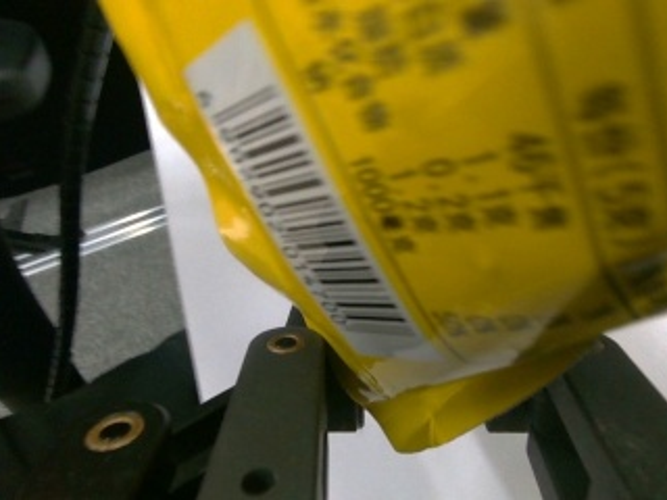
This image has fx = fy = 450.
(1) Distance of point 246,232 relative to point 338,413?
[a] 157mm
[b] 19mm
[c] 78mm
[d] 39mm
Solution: [d] 39mm
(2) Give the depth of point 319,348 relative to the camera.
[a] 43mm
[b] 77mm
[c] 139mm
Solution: [b] 77mm
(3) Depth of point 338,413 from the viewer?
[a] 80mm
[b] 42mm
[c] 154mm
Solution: [a] 80mm
